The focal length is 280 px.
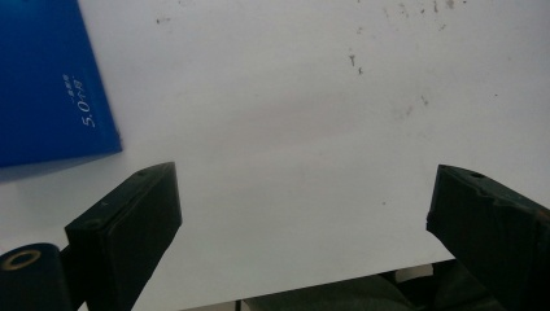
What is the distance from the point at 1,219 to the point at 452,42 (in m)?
0.373

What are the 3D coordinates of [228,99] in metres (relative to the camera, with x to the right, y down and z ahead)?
(-0.034, -0.042, 0.209)

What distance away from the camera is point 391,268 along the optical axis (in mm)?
216

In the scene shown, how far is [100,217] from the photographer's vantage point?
0.064m

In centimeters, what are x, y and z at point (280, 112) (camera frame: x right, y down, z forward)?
(0.4, -3.2, 20.8)

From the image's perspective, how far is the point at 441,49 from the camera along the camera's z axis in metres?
0.198

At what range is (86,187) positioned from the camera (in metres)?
0.221

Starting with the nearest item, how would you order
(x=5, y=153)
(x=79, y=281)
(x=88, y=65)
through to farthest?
(x=79, y=281)
(x=5, y=153)
(x=88, y=65)

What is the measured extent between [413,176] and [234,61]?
15.7 centimetres

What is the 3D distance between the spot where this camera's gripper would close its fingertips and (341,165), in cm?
10.5

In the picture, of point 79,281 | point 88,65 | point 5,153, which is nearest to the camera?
point 79,281

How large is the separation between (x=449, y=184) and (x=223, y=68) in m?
0.169

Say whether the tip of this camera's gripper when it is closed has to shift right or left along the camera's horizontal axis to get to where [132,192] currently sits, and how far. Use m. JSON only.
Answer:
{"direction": "left", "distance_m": 0.048}

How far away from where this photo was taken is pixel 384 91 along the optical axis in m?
0.203

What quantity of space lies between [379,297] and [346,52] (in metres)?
0.283

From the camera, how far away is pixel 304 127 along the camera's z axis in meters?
0.209

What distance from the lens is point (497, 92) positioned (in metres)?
0.200

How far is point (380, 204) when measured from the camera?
212 mm

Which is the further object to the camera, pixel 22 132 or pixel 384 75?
pixel 384 75

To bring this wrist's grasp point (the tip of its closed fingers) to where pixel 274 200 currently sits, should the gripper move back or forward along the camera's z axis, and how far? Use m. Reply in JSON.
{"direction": "forward", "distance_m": 0.102}

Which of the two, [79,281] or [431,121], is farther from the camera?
[431,121]

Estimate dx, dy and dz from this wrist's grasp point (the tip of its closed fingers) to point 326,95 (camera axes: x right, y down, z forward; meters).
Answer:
(0.027, -0.052, 0.092)

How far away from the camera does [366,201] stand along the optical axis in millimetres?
212

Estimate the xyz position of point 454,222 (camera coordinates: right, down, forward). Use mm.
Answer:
(53, 20, 83)

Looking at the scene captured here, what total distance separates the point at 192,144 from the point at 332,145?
0.346ft

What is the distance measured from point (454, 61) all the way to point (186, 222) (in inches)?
9.13

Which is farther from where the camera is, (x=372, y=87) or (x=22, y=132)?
(x=372, y=87)
